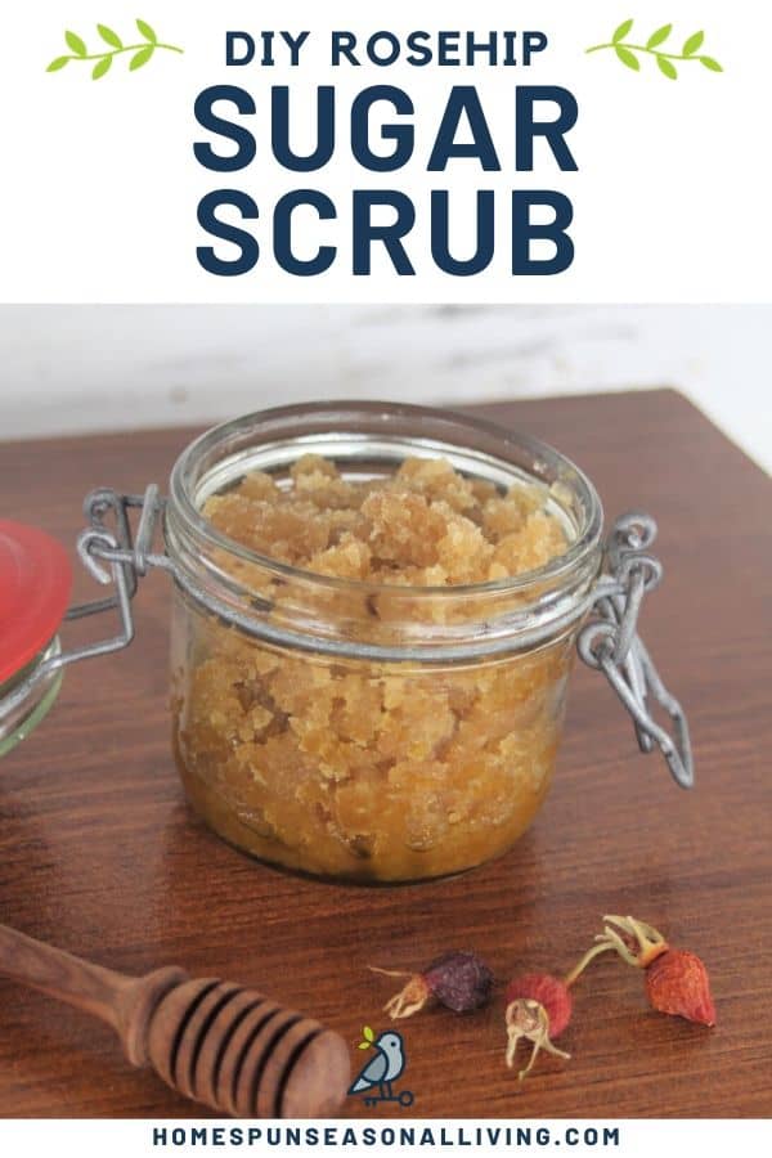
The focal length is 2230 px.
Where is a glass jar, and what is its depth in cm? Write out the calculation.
Location: (371, 663)
Edge pixels: (367, 879), (375, 408)
Size in the image = √((375 - 367)² + (879 - 408)²) = 471 px
Physical size ≈ 8.6 cm
Distance = focal length · physical size / size in the image = 2230 · 8.6 / 471 = 40.7 cm
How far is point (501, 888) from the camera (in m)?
0.424
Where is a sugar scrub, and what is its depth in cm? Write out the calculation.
Location: (359, 714)
Edge pixels: (344, 876), (405, 459)
Size in the image = √((405 - 344)² + (876 - 459)²) = 421 px
Physical size ≈ 7.7 cm
Distance = focal length · physical size / size in the image = 2230 · 7.7 / 421 = 40.8 cm
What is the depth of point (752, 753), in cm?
46.6
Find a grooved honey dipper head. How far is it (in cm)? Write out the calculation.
Location: (247, 1053)
Edge pixels: (152, 1019), (348, 1086)
Size in the image = √((348 - 152)² + (1086 - 1019)²) = 207 px
Physical size ≈ 3.4 cm
Distance = focal length · physical size / size in the image = 2230 · 3.4 / 207 = 36.6 cm
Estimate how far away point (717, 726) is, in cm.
47.5
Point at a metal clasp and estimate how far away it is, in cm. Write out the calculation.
Location: (628, 646)
Edge pixels: (615, 523), (680, 785)
Size in the image = √((680 - 615)² + (785 - 523)²) = 270 px
Physical size ≈ 5.2 cm
Distance = focal length · physical size / size in the image = 2230 · 5.2 / 270 = 42.9 cm
